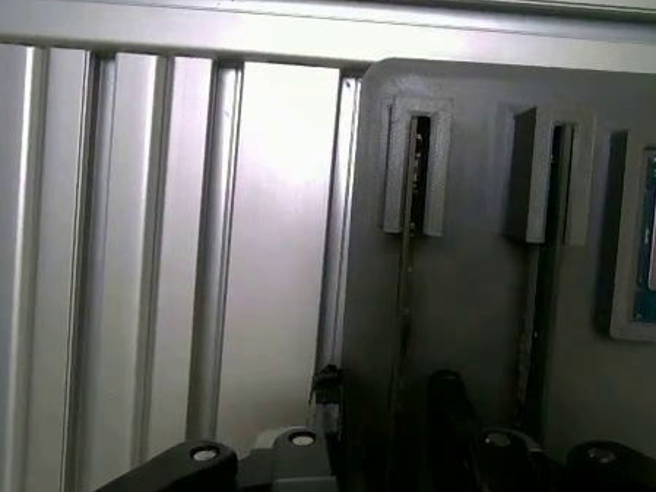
Is the camera more than 10 centimeters away from the point at (72, 349)?
(A) Yes
(B) No

A

Not the pixel distance, the real one: how far is the point at (402, 434) from the point at (450, 45)?
(A) 12 centimeters
(B) 6 centimeters
(C) 43 centimeters
(D) 22 centimeters

A

What is the distance between the camera and the point at (328, 298)?
(A) 18 centimeters
(B) 34 centimeters

A

what depth is the point at (114, 267) at
(A) 10 centimeters
(B) 18 centimeters
(C) 54 centimeters
(D) 31 centimeters

B

Find the depth of the point at (402, 434).
(A) 51 centimeters
(B) 17 centimeters
(C) 29 centimeters

B

